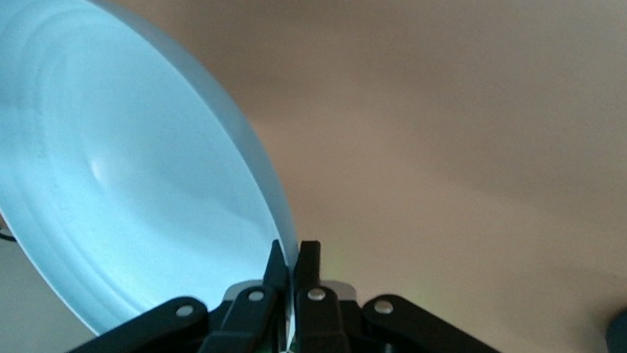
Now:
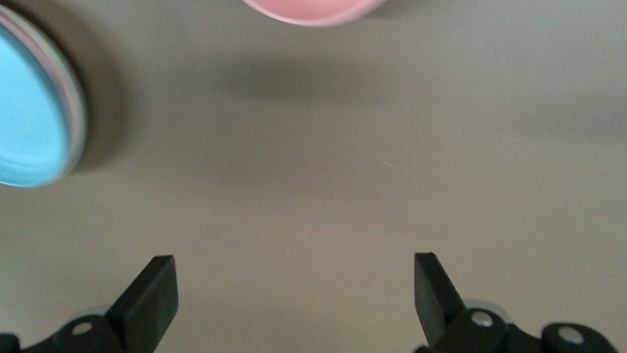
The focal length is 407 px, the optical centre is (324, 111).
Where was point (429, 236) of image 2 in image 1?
[381, 82]
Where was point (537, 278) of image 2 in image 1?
[478, 137]
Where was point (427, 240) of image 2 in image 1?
[378, 86]
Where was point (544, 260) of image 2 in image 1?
[488, 119]
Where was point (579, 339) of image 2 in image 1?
on the gripper
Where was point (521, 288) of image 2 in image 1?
[462, 146]
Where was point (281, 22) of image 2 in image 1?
out of view
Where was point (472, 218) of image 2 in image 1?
[423, 67]
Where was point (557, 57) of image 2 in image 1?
out of view
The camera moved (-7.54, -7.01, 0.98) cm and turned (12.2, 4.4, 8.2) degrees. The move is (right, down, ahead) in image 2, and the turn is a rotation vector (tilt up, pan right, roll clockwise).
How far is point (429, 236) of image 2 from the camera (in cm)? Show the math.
Match in image 1: (381, 82)
Lens distortion: small
With the camera's turn undone = (381, 82) rotated by (-12.2, -4.4, -8.2) degrees = (351, 163)
Disparity in x = 351 - 429 = -78 px
Pixels from centre = 351 - 324 = 27 px
Depth = (focal length * move right - pixels from centre * move ahead) / disparity = (407 * (-7.54) - 27 * 0.98) / (-78) = (-3068.78 - 26.46) / (-78) = -3095.24 / (-78) = 39.7 cm
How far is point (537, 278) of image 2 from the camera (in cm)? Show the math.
Match in image 1: (478, 137)
Lens distortion: small
With the camera's turn undone = (478, 137) rotated by (-12.2, -4.4, -8.2) degrees = (456, 204)
Disparity in x = 456 - 537 = -81 px
Pixels from centre = 456 - 324 = 132 px
Depth = (focal length * move right - pixels from centre * move ahead) / disparity = (407 * (-7.54) - 132 * 0.98) / (-81) = (-3068.78 - 129.36) / (-81) = -3198.14 / (-81) = 39.5 cm
